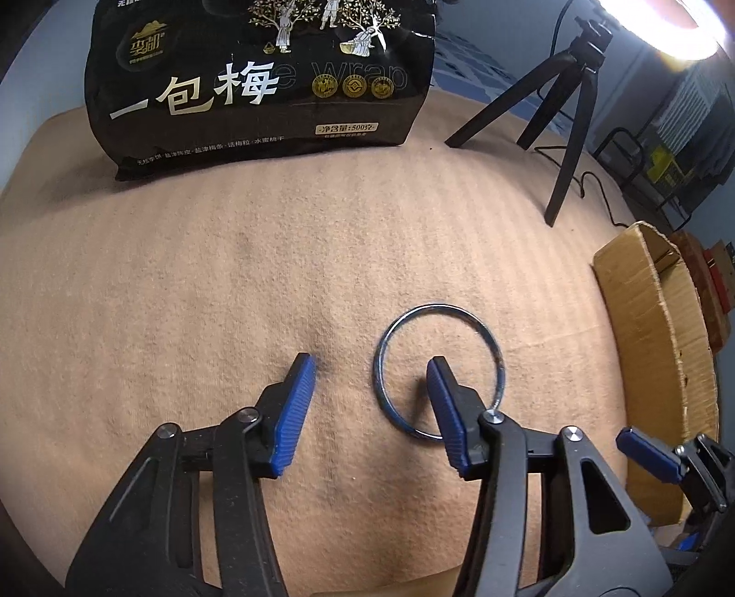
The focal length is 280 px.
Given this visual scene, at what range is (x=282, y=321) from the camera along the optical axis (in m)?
0.127

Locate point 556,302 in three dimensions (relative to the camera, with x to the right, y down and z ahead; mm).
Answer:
(135, 9, 171)

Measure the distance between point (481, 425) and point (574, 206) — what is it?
0.299m

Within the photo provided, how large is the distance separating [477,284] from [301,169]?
0.136 meters

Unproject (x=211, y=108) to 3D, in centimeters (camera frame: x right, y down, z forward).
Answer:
(-9.5, -10.9, 12.6)

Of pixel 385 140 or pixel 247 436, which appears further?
pixel 385 140

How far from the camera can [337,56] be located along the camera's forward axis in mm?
134

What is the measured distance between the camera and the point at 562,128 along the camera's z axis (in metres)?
0.447

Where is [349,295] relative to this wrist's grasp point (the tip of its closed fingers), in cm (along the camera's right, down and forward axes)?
(-0.9, -3.2, 1.0)

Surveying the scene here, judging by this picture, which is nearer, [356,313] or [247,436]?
[247,436]

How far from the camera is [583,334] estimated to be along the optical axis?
0.535ft

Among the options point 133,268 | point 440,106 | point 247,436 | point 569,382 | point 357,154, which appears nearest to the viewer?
point 247,436

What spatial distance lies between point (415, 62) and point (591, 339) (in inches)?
9.44

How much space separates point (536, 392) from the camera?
13.5 centimetres

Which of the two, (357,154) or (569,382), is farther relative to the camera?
(357,154)

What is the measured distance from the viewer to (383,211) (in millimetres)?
172

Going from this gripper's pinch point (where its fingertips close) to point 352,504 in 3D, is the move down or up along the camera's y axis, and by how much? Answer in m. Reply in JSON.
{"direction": "down", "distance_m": 0.056}

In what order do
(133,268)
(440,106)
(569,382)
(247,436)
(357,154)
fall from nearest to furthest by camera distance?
(247,436), (133,268), (569,382), (357,154), (440,106)

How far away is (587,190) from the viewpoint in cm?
28.6

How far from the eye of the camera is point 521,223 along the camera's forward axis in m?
0.202

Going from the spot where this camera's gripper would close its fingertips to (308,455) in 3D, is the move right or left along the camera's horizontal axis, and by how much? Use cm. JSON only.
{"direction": "left", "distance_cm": 2.5}

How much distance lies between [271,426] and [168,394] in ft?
0.224

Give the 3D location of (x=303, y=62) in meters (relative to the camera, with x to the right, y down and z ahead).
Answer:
(-0.040, -0.141, 0.130)

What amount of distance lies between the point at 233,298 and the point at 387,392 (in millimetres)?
85

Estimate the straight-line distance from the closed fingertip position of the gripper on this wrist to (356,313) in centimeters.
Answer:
2.5

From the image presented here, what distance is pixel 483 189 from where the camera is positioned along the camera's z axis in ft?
0.689

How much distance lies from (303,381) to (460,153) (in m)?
0.234
